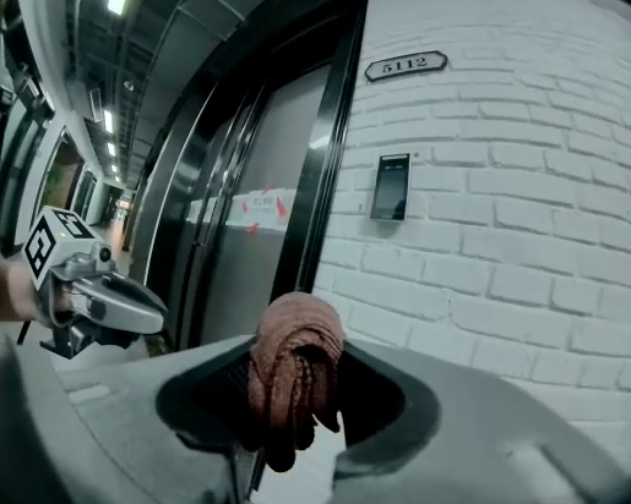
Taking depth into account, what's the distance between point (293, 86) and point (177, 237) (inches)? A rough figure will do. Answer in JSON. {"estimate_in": 70}
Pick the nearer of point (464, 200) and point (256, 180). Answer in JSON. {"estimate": "point (464, 200)"}
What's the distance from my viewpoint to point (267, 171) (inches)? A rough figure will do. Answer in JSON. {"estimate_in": 37}
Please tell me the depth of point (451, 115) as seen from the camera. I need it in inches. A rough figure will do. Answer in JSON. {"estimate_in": 13}
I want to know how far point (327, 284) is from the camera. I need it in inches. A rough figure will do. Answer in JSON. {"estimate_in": 17}
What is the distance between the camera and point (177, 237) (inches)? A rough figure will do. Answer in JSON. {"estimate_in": 64}
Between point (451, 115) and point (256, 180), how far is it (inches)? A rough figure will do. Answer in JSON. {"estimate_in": 37}
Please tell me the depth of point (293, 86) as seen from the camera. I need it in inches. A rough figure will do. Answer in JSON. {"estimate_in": 40}
